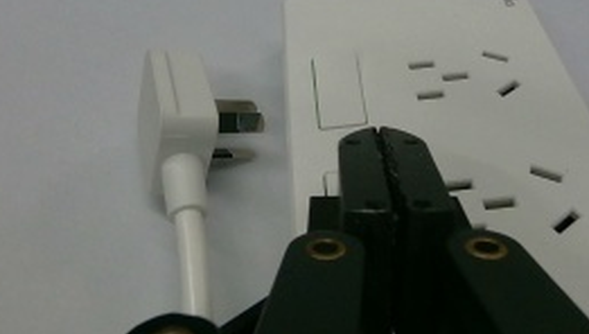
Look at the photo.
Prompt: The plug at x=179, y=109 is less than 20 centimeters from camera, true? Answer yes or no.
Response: Yes.

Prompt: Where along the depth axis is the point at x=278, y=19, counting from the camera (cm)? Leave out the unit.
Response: 20.4

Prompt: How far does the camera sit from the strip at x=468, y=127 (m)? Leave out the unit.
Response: 0.131

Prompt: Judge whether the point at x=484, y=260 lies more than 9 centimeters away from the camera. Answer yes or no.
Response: No.

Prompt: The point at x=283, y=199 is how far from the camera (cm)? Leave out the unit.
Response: 15.5

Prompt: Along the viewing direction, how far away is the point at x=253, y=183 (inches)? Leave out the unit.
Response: 6.3

